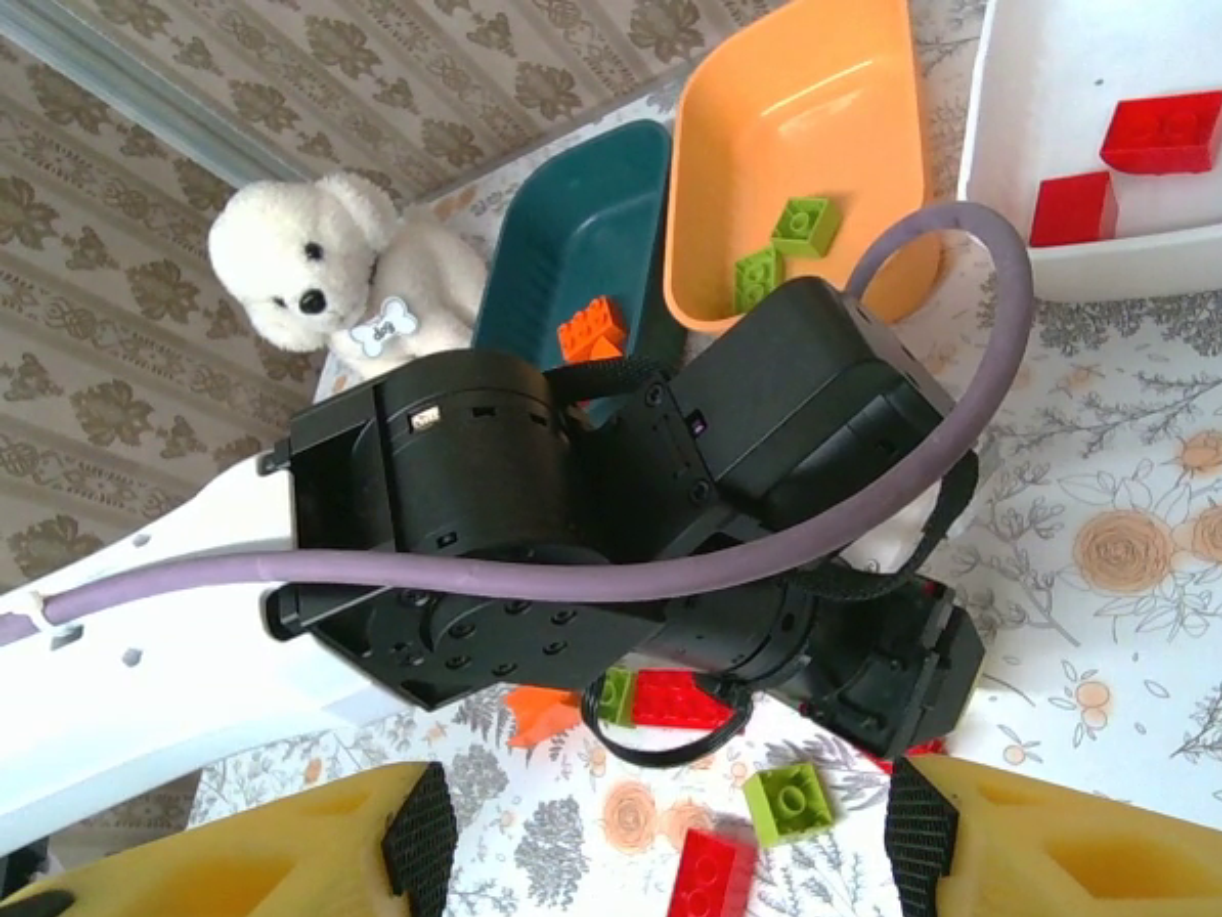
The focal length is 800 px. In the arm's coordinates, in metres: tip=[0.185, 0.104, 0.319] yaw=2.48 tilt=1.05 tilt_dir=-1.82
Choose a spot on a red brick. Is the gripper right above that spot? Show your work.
Red brick: at (707, 901)
Spot straight below the gripper: (1114, 863)
Offset right in the picture ≈ -0.179 m
Offset up in the picture ≈ -0.009 m
Picture right, in the arm's axes = (cos(yaw), sin(yaw)) = (cos(2.48), sin(2.48)) = (-0.789, 0.614)
Picture up, in the arm's axes = (-sin(yaw), cos(yaw)) = (-0.614, -0.789)
Move = offset right * picture right + offset up * picture up = -0.179 * (-0.789, 0.614) + (-0.009) * (-0.614, -0.789) = (0.147, -0.103) m
New position = tip + move = (0.185, 0.104) + (0.147, -0.103) = (0.332, 0.001) m
Distance to move = sqrt(0.147^2 + (-0.103)^2) = 0.179 m
Lined up (within 0.02 m)? 0.179 >= 0.02, so no
